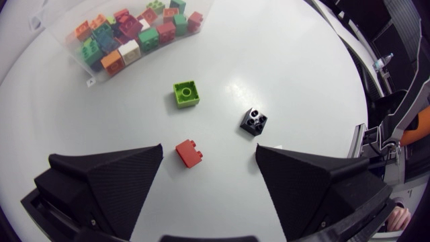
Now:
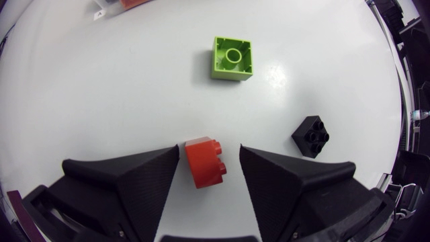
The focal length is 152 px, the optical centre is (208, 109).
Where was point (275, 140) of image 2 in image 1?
[229, 131]
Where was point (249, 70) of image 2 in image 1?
[197, 97]
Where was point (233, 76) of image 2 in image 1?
[190, 103]
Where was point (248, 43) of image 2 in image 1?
[193, 81]
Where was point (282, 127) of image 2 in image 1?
[231, 123]
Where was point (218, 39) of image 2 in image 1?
[175, 85]
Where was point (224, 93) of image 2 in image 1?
[188, 114]
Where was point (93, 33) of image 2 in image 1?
[91, 97]
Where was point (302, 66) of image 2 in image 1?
[234, 80]
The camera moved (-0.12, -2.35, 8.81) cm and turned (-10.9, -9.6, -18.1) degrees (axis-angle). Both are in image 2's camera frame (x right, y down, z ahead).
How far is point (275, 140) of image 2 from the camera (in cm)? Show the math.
Same point in image 1: (229, 131)
Lens distortion: too large to triangulate
Estimated depth ≈ 13.6 cm
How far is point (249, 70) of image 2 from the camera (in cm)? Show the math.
Same point in image 1: (197, 97)
Lens distortion: small
With the camera's turn undone = (197, 97) rotated by (10.9, 9.6, 18.1) degrees = (231, 69)
Disparity in x = 231 − 249 = -18 px
Pixels from centre = 231 − 208 = 23 px
Depth = (focal length × move right − pixels from centre × move ahead) ÷ disparity = (152 × (-0.12) − 23 × 8.81) ÷ (-18) = (-18.24 − 202.63) ÷ (-18) = -220.87 ÷ (-18) = 12.3 cm
